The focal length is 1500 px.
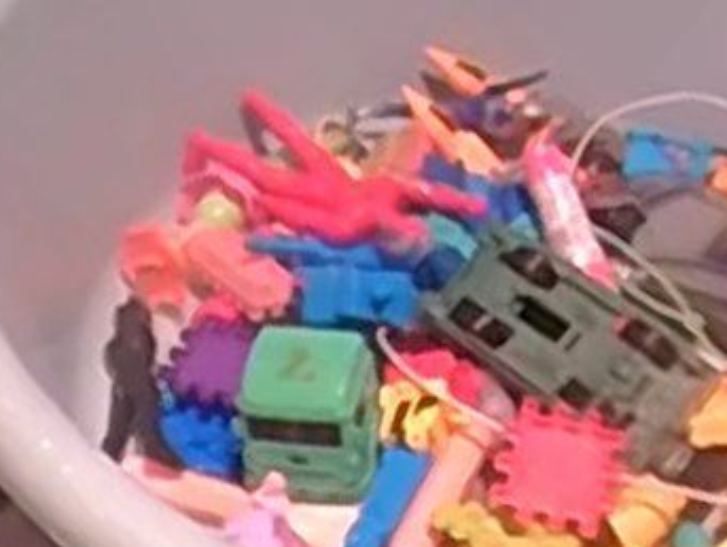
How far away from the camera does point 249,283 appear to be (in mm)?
790

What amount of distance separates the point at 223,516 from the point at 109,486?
0.222 metres

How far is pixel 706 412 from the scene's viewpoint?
0.760 metres

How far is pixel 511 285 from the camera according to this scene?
756 mm

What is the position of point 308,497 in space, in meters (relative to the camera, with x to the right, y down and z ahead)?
(-0.026, 0.103, 0.702)

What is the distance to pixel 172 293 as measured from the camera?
0.812m

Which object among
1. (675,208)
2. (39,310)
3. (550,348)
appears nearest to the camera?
(39,310)

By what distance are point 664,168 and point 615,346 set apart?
25.2 cm

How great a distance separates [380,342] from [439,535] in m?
0.118

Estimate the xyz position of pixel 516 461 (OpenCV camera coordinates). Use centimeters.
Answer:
(6.9, 8.4, 68.3)

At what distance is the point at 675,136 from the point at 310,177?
9.48 inches

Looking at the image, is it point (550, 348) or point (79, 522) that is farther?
point (550, 348)

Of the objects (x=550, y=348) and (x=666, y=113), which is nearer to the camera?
(x=550, y=348)

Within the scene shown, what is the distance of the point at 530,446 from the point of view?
0.682 meters

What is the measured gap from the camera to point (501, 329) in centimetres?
75.4

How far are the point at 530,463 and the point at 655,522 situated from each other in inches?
2.84

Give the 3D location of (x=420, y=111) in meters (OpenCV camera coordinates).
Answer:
(0.035, -0.100, 0.917)

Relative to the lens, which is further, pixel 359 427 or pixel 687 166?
pixel 687 166

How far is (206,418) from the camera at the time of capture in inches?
29.94

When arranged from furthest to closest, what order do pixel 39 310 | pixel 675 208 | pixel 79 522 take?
1. pixel 675 208
2. pixel 39 310
3. pixel 79 522

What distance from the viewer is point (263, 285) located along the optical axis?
788 mm

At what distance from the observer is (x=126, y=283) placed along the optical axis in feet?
2.695
